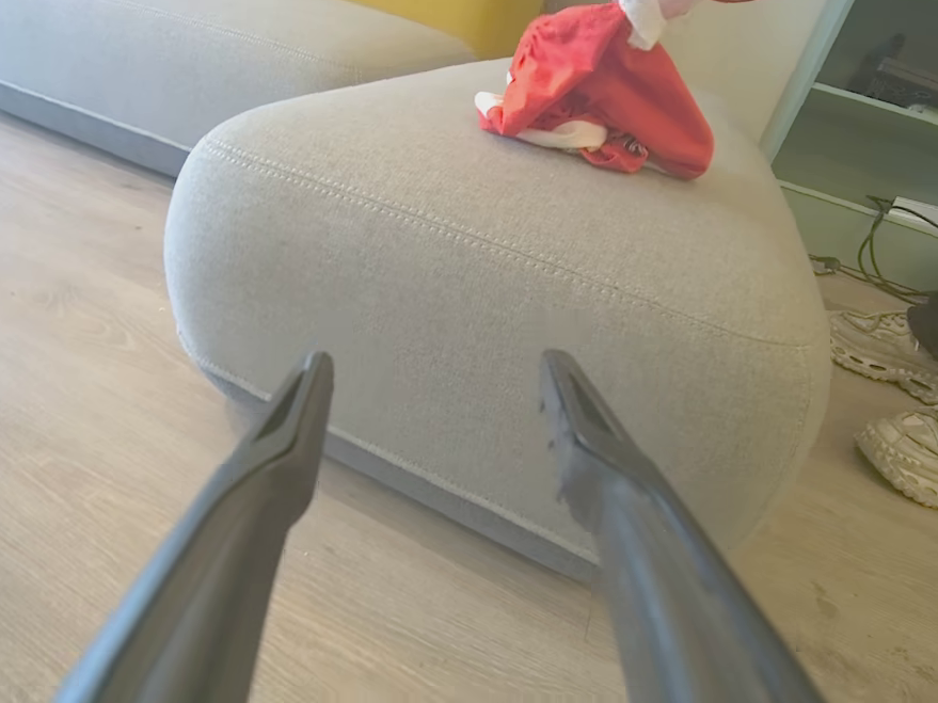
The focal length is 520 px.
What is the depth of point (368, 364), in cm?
43.2
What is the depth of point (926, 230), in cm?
137.9
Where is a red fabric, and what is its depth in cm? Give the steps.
Pixel: (604, 82)
Opposite edges: (514, 55), (702, 115)
Size in pixels = √((702 - 514)² + (115 - 55)²) = 197 px
Physical size ≈ 16.5 cm
Depth = focal length · physical size / size in pixels = 520 · 16.5 / 197 = 43.6 cm
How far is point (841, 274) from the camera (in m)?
1.464
